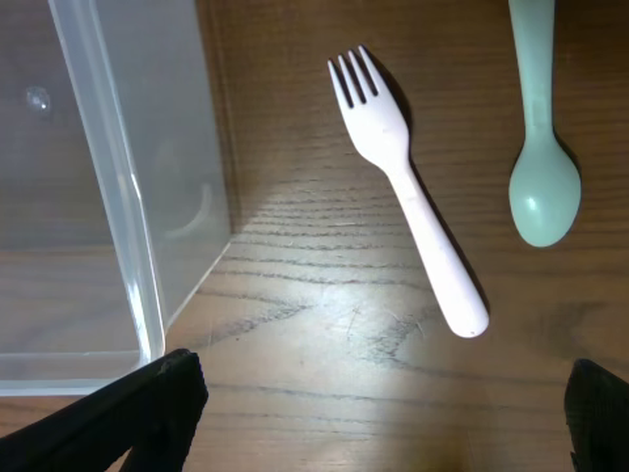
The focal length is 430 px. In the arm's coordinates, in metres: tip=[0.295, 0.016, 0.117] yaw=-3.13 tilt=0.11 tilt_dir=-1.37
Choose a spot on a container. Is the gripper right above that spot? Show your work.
Container: pixel (43, 71)
Where the gripper would land: (385, 222)
Gap right in the image ≈ -0.161 m
Gap up in the image ≈ 0.073 m
Image right, in the arm's axes = (cos(yaw), sin(yaw)) = (cos(-3.13), sin(-3.13)) = (-1.000, -0.012)
Image up, in the arm's axes = (-sin(yaw), cos(yaw)) = (0.012, -1.000)
Move = gap right · image right + gap up · image up = -0.161 · (-1.000, -0.012) + 0.073 · (0.012, -1.000) = (0.162, -0.071) m
Goal = tip + move = (0.295, 0.016) + (0.162, -0.071) = (0.457, -0.055) m
Length of the move = √(0.162² + (-0.071)²) = 0.177 m
Lined up (within 0.02 m)? 0.177 ≥ 0.02, so no
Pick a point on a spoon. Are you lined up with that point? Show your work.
Spoon: pixel (544, 189)
Where the gripper would land: (385, 222)
Gap right in the image ≈ 0.074 m
Gap up in the image ≈ 0.020 m
Image right, in the arm's axes = (cos(yaw), sin(yaw)) = (cos(-3.13), sin(-3.13)) = (-1.000, -0.012)
Image up, in the arm's axes = (-sin(yaw), cos(yaw)) = (0.012, -1.000)
Move = gap right · image right + gap up · image up = 0.074 · (-1.000, -0.012) + 0.020 · (0.012, -1.000) = (-0.074, -0.021) m
Goal = tip + move = (0.295, 0.016) + (-0.074, -0.021) = (0.221, -0.005) m
Length of the move = √((-0.074)² + (-0.021)²) = 0.077 m
Lined up (within 0.02 m)? 0.077 ≥ 0.02, so no
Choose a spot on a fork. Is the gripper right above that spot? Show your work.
Fork: pixel (375, 123)
Where the gripper would land: (385, 222)
Gap right in the image ≈ -0.005 m
Gap up in the image ≈ 0.050 m
Image right, in the arm's axes = (cos(yaw), sin(yaw)) = (cos(-3.13), sin(-3.13)) = (-1.000, -0.012)
Image up, in the arm's axes = (-sin(yaw), cos(yaw)) = (0.012, -1.000)
Move = gap right · image right + gap up · image up = -0.005 · (-1.000, -0.012) + 0.050 · (0.012, -1.000) = (0.006, -0.050) m
Goal = tip + move = (0.295, 0.016) + (0.006, -0.050) = (0.301, -0.034) m
Length of the move = √(0.006² + (-0.050)²) = 0.050 m
Lined up (within 0.02 m)? 0.050 ≥ 0.02, so no
